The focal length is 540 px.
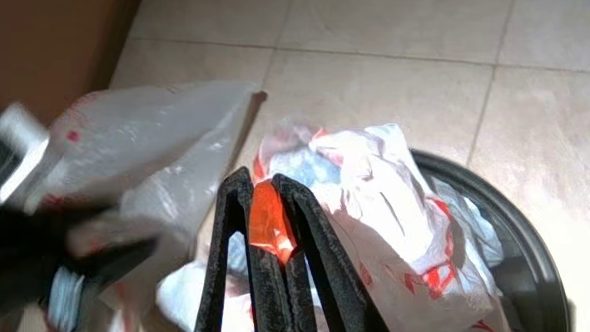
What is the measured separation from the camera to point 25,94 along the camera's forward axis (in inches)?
32.08

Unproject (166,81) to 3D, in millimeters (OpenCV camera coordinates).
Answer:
(-222, -144, 908)

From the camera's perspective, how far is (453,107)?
2.280 ft

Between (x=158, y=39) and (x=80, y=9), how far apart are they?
0.140 meters

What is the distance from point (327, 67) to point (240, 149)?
0.169m

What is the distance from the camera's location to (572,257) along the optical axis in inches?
23.03

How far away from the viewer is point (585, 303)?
0.570 metres

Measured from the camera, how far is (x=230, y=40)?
0.875m

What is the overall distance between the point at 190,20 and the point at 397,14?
1.171ft

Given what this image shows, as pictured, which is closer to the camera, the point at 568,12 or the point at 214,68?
the point at 568,12

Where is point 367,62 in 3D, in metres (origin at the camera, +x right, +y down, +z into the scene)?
(0.095, -0.139, 0.763)

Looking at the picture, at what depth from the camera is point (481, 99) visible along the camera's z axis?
0.685 m

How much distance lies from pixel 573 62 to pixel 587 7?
0.231 ft

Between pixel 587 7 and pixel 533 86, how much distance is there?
108mm

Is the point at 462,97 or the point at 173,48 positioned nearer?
the point at 462,97

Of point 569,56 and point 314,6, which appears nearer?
point 569,56

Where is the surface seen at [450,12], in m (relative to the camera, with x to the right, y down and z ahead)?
(0.197, -0.197, 0.741)

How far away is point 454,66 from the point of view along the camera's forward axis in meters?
0.713

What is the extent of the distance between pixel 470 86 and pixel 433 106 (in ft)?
0.156

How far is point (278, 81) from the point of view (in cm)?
81.2

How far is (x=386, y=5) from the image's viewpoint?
78.3cm
